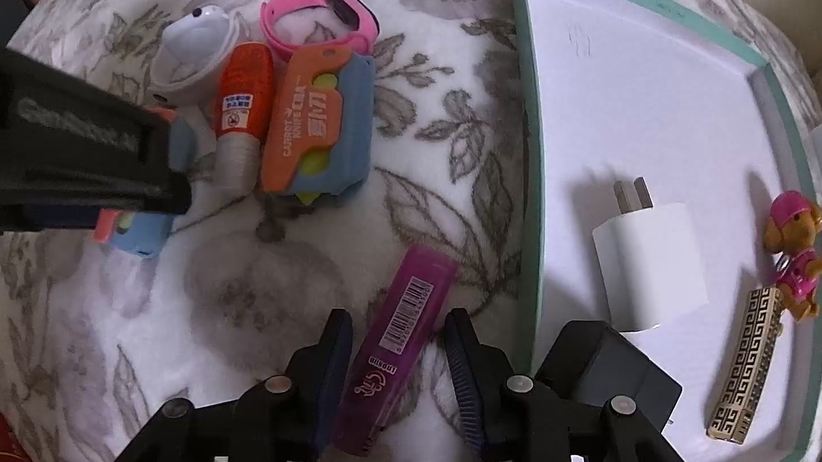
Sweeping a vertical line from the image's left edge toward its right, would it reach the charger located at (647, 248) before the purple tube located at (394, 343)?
No.

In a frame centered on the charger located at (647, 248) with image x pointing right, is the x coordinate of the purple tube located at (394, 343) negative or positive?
Negative.

